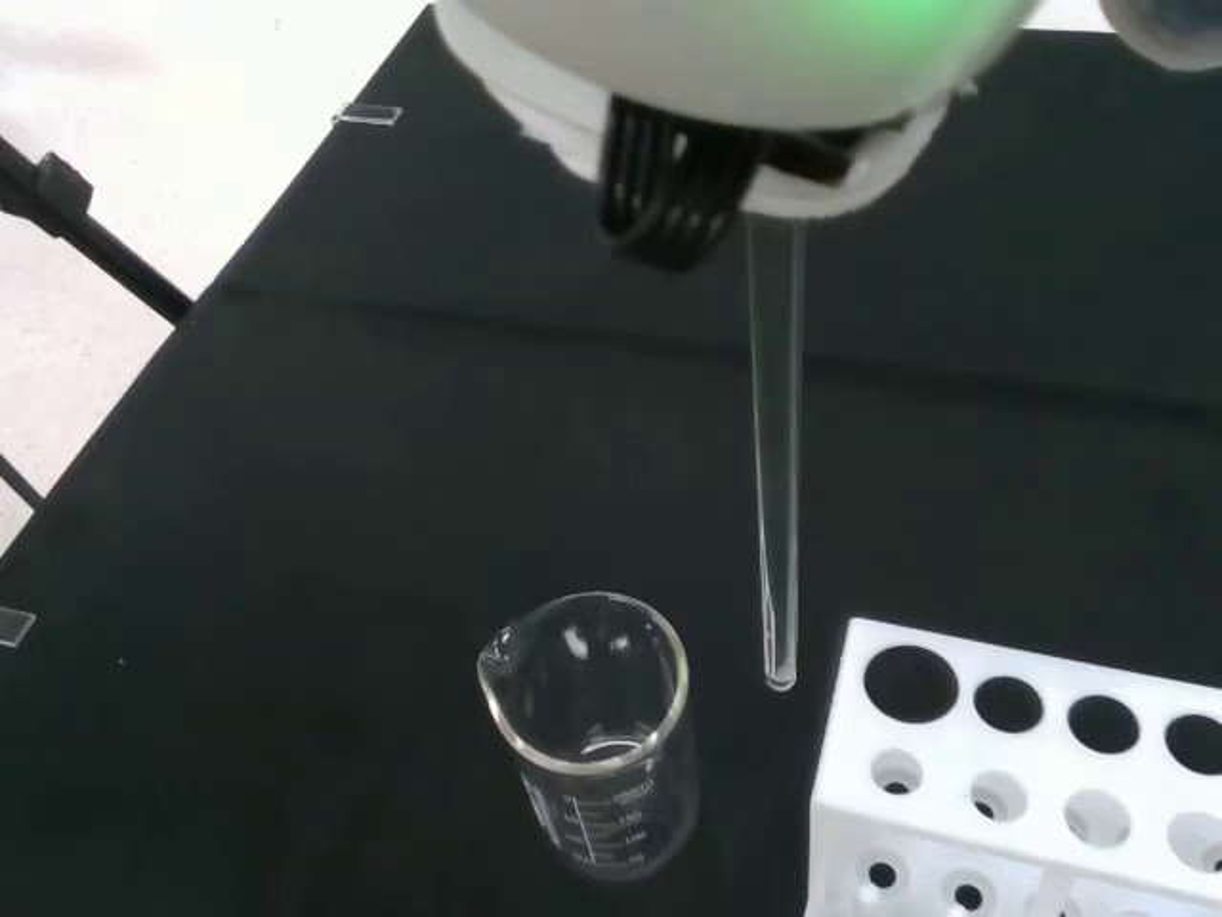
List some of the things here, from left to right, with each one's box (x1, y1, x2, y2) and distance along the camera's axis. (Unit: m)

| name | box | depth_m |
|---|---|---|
| black metal stand | [0, 138, 193, 508] | 0.679 |
| glass beaker | [477, 592, 699, 881] | 0.450 |

